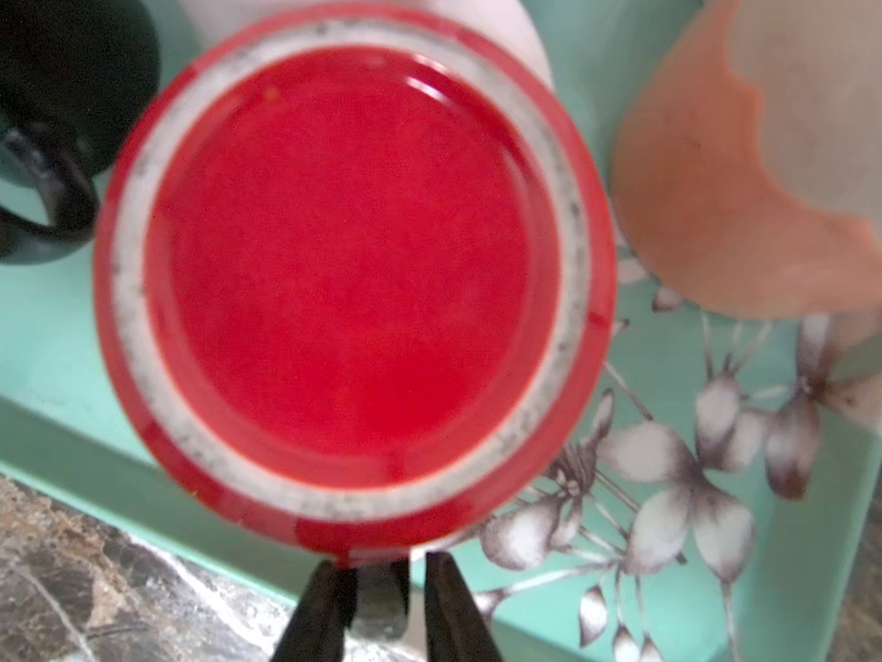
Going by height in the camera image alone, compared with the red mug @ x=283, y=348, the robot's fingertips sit lower.
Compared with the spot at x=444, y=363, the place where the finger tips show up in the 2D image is lower.
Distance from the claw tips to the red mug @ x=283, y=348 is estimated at 6 cm.
